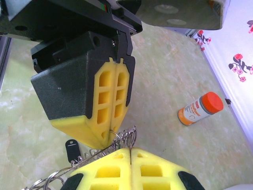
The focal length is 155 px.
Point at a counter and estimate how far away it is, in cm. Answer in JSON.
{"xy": [166, 79], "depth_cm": 50.1}
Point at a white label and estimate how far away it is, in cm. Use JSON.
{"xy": [190, 115], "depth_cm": 40.2}
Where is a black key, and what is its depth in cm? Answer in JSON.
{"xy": [72, 149], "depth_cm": 27.5}
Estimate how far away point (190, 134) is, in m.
0.429
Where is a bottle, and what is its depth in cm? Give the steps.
Location: (199, 109)
Opposite edges: (178, 119), (220, 98)
Size in pixels = √((220 − 178)² + (119 − 98)²) = 47 px
Actual size ≈ 11.8 cm
Depth = focal length × actual size ÷ size in pixels = 155 × 11.8 ÷ 47 = 38.9 cm
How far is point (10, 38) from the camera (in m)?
0.329
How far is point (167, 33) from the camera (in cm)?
65.9
